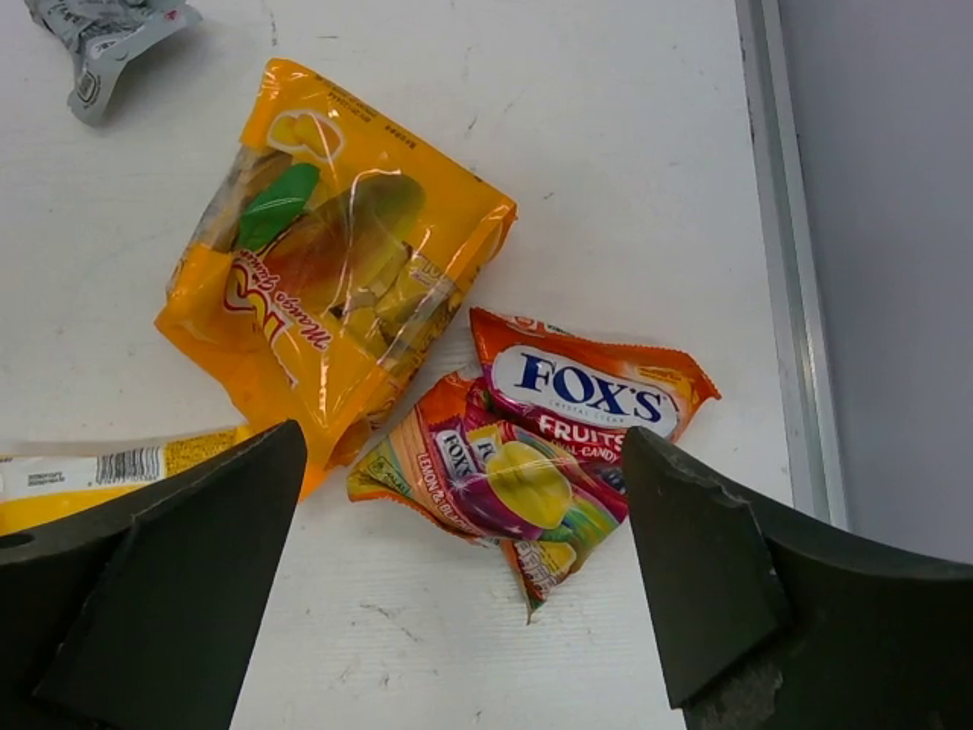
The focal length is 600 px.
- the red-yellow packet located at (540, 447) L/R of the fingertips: right
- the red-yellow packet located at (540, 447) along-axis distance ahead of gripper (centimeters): 6.5
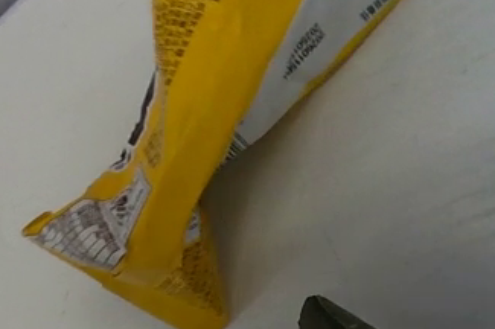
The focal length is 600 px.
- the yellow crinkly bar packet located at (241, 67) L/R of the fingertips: right
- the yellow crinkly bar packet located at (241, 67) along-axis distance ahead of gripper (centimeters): 3.3
